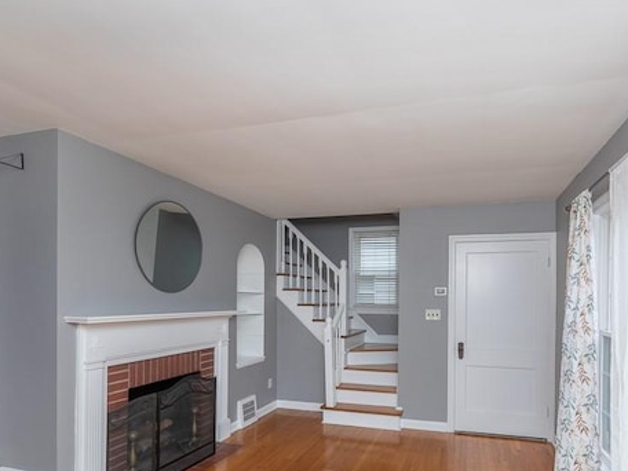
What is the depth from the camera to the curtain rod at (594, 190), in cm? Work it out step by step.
Opposite edges: (563, 210), (609, 174)
Actual size across the view ≈ 37.6 cm
Size in the image = √((609 − 563)² + (210 − 174)²) = 58 px
Focal length ≈ 390 px
Depth = focal length × actual size ÷ size in the image = 390 × 37.6 ÷ 58 = 252.8 cm
